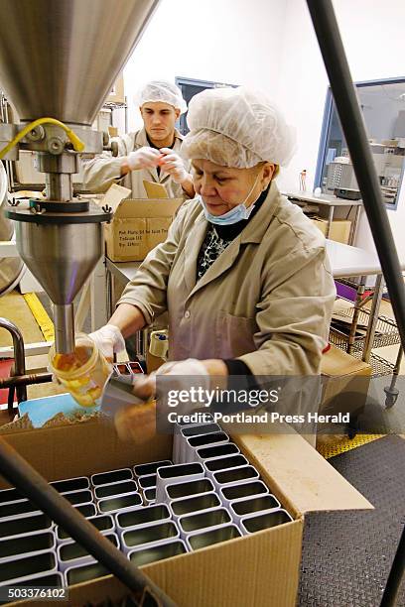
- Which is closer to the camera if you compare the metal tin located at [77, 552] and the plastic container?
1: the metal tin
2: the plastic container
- 1
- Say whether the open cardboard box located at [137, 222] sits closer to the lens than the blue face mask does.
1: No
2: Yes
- 1
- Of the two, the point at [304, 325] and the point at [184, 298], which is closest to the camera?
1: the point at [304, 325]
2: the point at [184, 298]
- 1
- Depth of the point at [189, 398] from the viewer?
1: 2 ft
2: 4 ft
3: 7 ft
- 2
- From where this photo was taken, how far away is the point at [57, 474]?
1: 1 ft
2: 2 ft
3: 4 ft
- 3
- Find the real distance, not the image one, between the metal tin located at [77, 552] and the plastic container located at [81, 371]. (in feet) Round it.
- 1 ft
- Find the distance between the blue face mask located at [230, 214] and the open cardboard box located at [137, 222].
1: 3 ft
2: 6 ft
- 1
